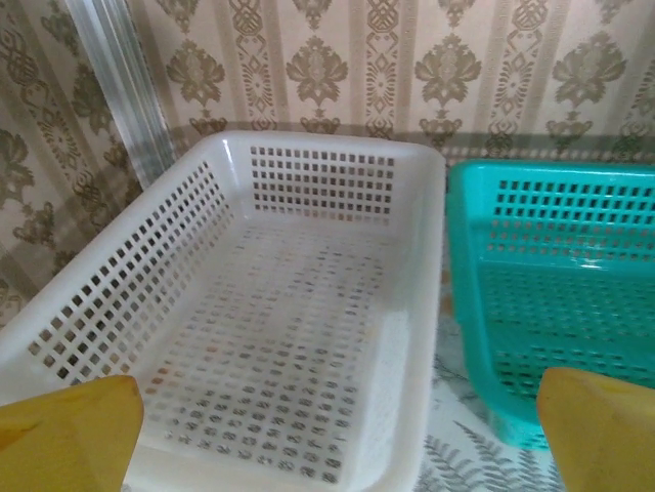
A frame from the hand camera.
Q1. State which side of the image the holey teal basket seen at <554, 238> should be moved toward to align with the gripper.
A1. left

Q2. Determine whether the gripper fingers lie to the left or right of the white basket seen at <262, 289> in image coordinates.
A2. right

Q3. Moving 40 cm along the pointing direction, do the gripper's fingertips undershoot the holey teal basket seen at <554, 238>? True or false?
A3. false

